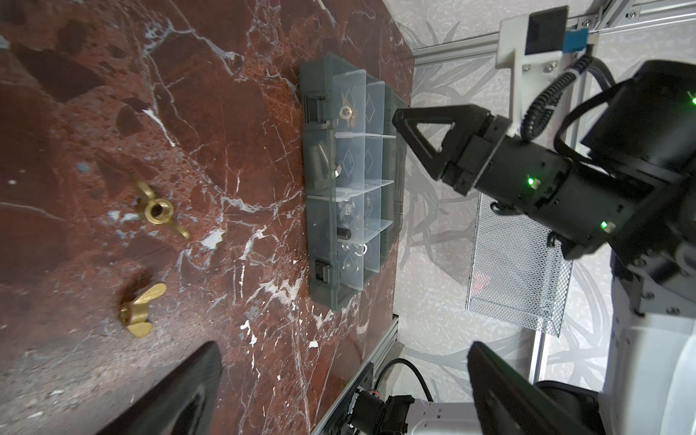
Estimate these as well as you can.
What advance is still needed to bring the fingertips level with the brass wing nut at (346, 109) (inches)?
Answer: Estimated 11.3 inches.
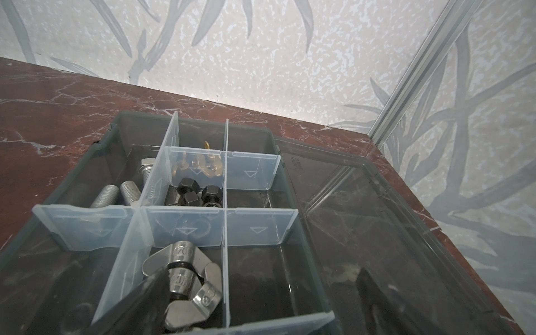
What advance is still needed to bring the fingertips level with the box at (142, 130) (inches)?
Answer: Estimated 7.1 inches.
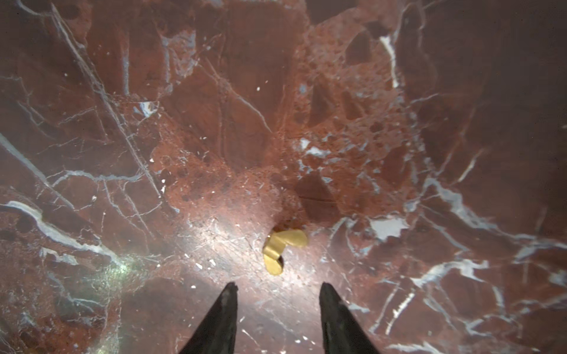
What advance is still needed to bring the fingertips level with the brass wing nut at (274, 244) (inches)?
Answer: Estimated 1.2 inches.
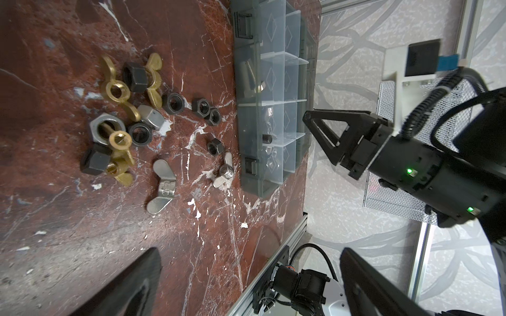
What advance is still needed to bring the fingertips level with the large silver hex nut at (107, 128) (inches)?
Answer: Estimated 2.9 inches.
